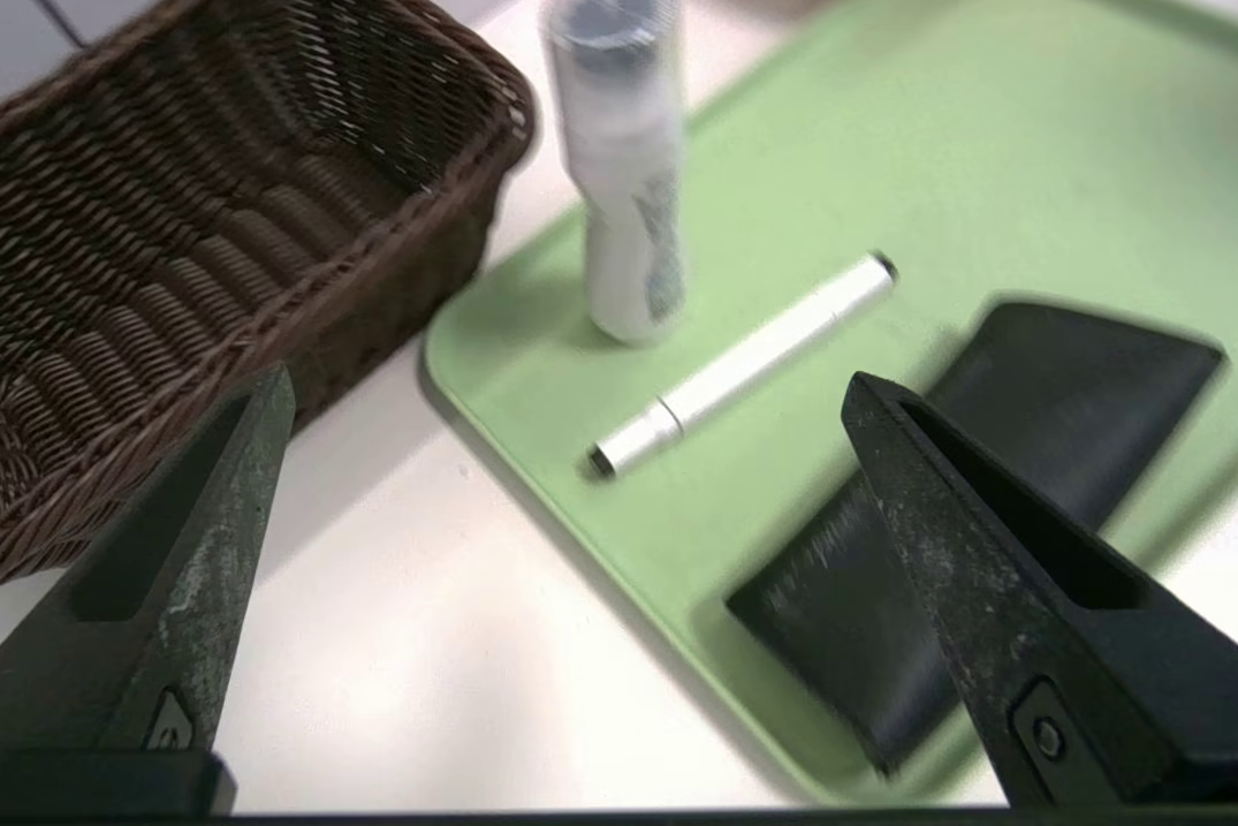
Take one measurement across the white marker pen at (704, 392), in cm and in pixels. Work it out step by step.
Actual size: about 15.0 cm
Opposite edges: (596, 468), (889, 263)
Size in the image = sqrt((889 - 596)^2 + (468 - 263)^2) = 358 px
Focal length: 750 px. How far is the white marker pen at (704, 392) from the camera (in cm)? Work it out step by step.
Depth = focal length * actual size / size in the image = 750 * 15.0 / 358 = 31.4 cm
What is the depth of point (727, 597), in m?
0.251
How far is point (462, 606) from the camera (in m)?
0.294
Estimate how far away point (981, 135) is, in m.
0.339
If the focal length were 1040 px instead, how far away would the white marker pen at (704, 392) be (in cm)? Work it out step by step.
Depth = focal length * actual size / size in the image = 1040 * 15.0 / 358 = 43.6 cm
